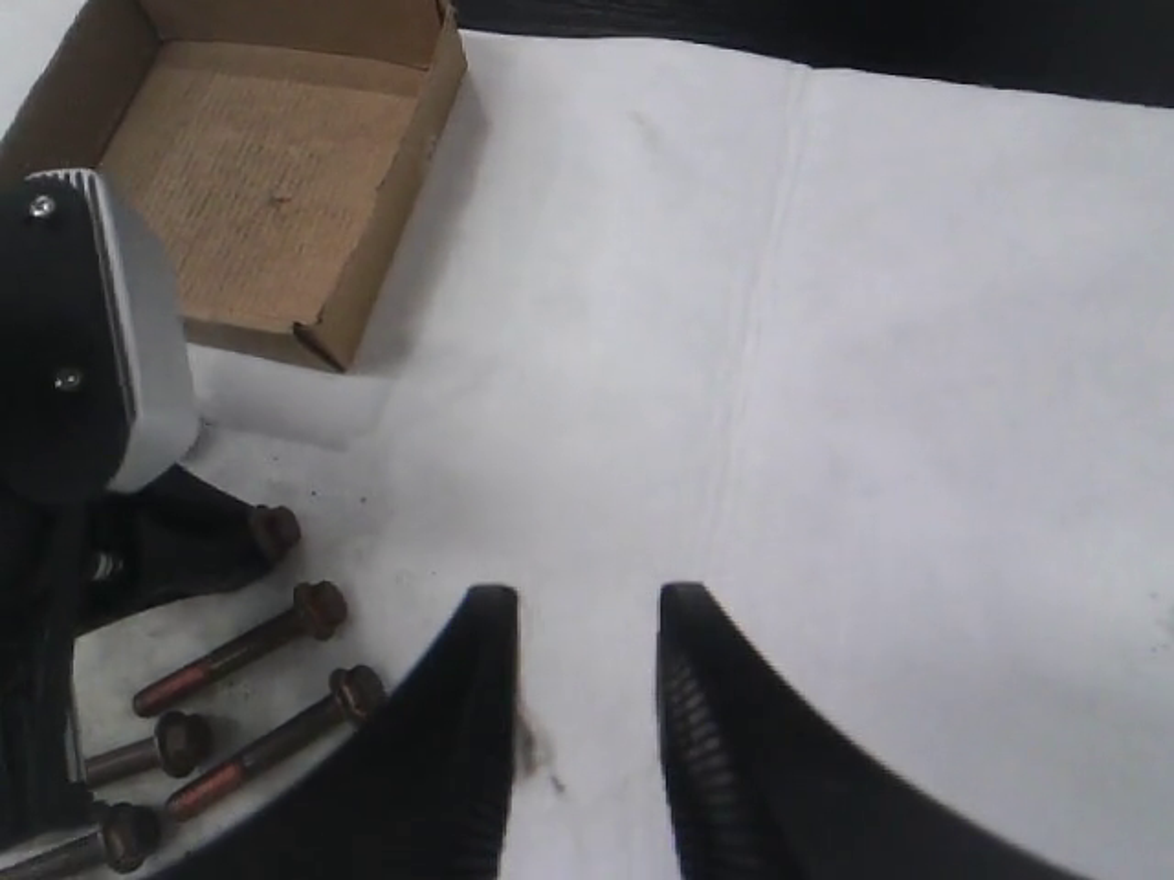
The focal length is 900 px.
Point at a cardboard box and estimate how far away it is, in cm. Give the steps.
Position in the image: (266, 129)
Opposite edges: (50, 65), (409, 205)
Apparent size = sqrt((409 - 50)^2 + (205 - 65)^2) = 385 px
True size ≈ 16.4 cm
Depth = focal length * true size / apparent size = 900 * 16.4 / 385 = 38.3 cm
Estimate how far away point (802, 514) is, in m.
0.298
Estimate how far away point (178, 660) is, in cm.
30.8
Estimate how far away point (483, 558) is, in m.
0.307
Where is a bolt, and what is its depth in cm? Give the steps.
Position in the image: (356, 688)
Opposite edges: (185, 821), (376, 675)
Apparent size = sqrt((376 - 185)^2 + (821 - 675)^2) = 240 px
True size ≈ 7.4 cm
Depth = focal length * true size / apparent size = 900 * 7.4 / 240 = 27.8 cm
